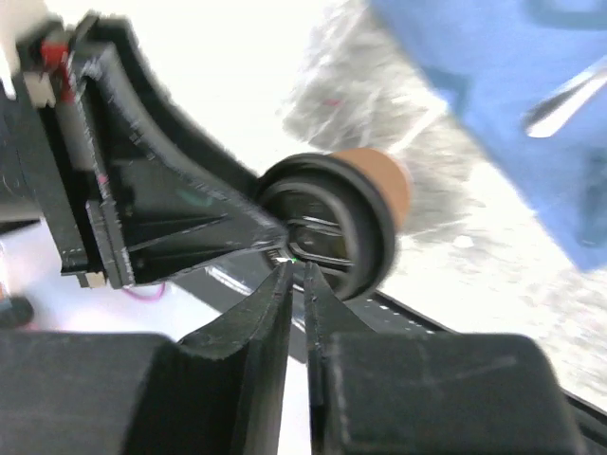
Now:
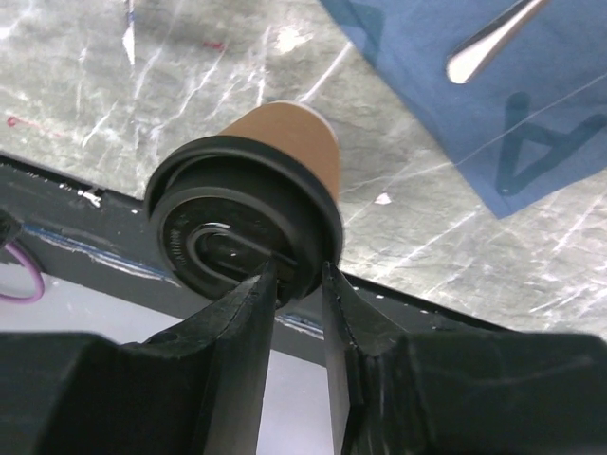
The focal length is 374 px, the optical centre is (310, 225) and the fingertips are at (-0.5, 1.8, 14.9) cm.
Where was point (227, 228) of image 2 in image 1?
[311, 222]
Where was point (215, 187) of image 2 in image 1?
[306, 184]
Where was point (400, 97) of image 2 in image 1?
[483, 148]
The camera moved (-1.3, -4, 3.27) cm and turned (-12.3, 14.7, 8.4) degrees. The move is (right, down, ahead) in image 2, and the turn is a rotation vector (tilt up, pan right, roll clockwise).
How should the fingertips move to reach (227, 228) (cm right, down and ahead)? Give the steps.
Match in image 1: (311, 222)
Lens distortion: small
Corrected for the turn = (311, 222) rotated by (12.3, -14.7, -8.4) degrees = (205, 146)
Shift in y = 146 - 228 = -82 px
Pixels from centre = 146 - 225 = -79 px
Depth = (focal length × move down - pixels from centre × move ahead) / shift = (374 × (-4) - (-79) × 3.27) / (-82) = (-1496 - (-258.33)) / (-82) = -1237.67 / (-82) = 15.1 cm
Right of the camera = (x - centre x) × depth / focal length = (227 - 310) × 15.1 / 374 = -3.4 cm
Down from the camera = (y - centre y) × depth / focal length = (228 - 225) × 15.1 / 374 = 0.1 cm
Offset = (right, down, depth) - fingertips = (-3.4, 0.1, 15.1) - (-0.5, 1.8, 14.9) = (-2.9, -1.7, 0.2) cm
Between the fingers? maybe
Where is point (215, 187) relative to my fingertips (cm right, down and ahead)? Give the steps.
Match in image 1: (306, 184)
Lens distortion: small
Corrected for the turn = (306, 184) rotated by (12.3, -14.7, -8.4) degrees = (192, 105)
Shift in y = 105 - 187 = -82 px
Pixels from centre = 105 - 225 = -120 px
Depth = (focal length × move down - pixels from centre × move ahead) / shift = (374 × (-4) - (-120) × 3.27) / (-82) = (-1496 - (-392.4)) / (-82) = -1103.6 / (-82) = 13.5 cm
Right of the camera = (x - centre x) × depth / focal length = (215 - 310) × 13.5 / 374 = -3.4 cm
Down from the camera = (y - centre y) × depth / focal length = (187 - 225) × 13.5 / 374 = -1.4 cm
Offset = (right, down, depth) - fingertips = (-3.4, -1.4, 13.5) - (-0.5, 1.8, 14.9) = (-2.9, -3.2, -1.4) cm
Between the fingers? no
